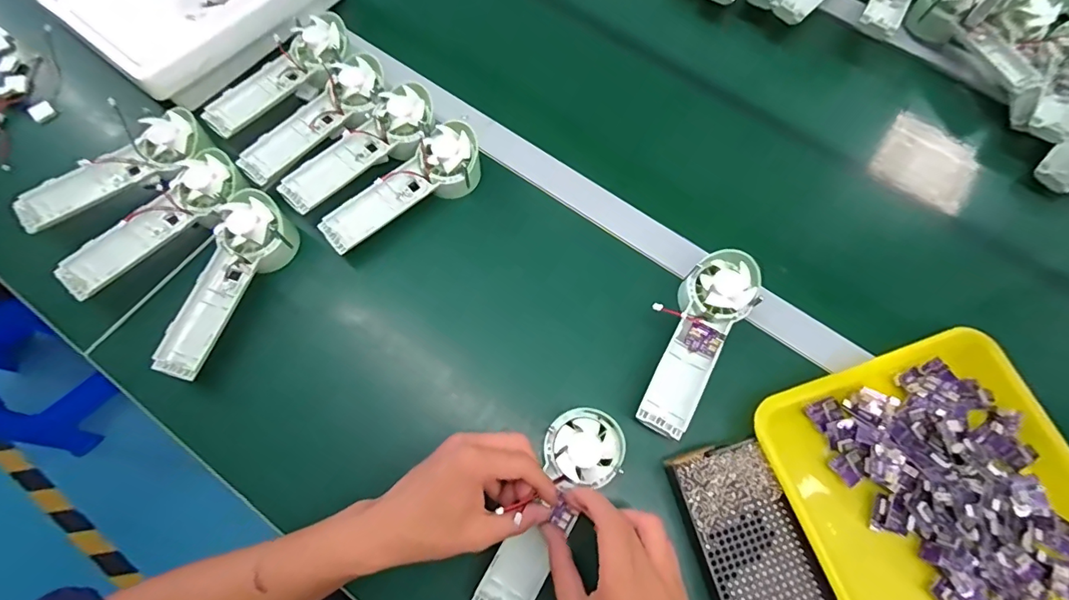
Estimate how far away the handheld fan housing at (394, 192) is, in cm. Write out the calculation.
Edge pixels: (335, 251), (476, 136)
Real span ≈ 18.4 cm
Span in pixels = sqrt((476 - 335)^2 + (251 - 136)^2) = 182 px
Focal length ≈ 470 px
Distance = focal length * real span / span in pixels = 470 * 18.4 / 182 = 47.5 cm
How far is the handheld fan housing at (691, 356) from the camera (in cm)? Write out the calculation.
Edge pixels: (745, 251), (643, 424)
Real span ≈ 17.9 cm
Span in pixels = sqrt((745 - 643)^2 + (424 - 251)^2) = 201 px
Distance = focal length * real span / span in pixels = 470 * 17.9 / 201 = 41.9 cm
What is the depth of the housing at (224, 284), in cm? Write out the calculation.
Edge pixels: (270, 196), (189, 382)
Real span ≈ 18.8 cm
Span in pixels = sqrt((270 - 189)^2 + (382 - 196)^2) = 203 px
Distance = focal length * real span / span in pixels = 470 * 18.8 / 203 = 43.5 cm
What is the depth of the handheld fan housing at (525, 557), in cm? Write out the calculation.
Edge pixels: (602, 410), (516, 599)
Real span ≈ 16.7 cm
Span in pixels = sqrt((602 - 516)^2 + (599 - 410)^2) = 208 px
Distance = focal length * real span / span in pixels = 470 * 16.7 / 208 = 37.7 cm
